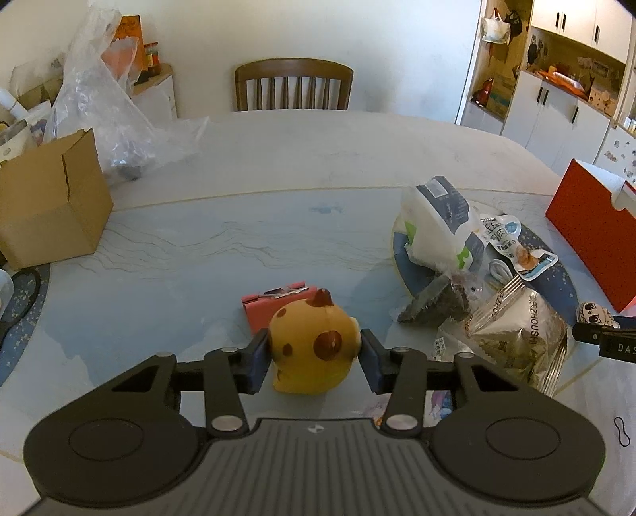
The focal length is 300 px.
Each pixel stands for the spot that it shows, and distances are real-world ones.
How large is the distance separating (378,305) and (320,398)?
90 mm

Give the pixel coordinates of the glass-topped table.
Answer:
(199, 246)

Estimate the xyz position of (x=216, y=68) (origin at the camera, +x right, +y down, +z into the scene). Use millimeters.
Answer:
(-384, -765, 928)

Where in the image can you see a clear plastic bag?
[107,111]

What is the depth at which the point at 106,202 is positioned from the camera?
0.919ft

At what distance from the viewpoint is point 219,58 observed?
2.944ft

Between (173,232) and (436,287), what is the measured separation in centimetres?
24.8

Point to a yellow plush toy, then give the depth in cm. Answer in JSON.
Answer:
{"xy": [314, 341], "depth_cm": 12.0}

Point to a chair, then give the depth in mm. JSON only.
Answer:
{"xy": [294, 85], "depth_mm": 1039}

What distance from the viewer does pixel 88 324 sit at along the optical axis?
193 mm

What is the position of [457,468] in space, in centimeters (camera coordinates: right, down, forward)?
(2.7, 3.9, 4.2)

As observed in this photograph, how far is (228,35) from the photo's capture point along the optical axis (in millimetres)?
834

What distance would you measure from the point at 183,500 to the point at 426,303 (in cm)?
19.8

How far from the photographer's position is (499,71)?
204.1 centimetres

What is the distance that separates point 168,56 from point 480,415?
1.295 metres

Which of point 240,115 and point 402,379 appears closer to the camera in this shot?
point 402,379

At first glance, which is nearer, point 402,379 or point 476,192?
point 402,379

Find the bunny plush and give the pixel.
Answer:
(592, 316)

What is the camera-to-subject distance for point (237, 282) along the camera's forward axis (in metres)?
0.239

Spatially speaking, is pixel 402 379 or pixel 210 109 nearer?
pixel 402 379

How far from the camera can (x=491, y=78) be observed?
2.086 m

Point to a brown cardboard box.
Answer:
(52, 199)

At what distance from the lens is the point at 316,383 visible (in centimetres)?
13.0
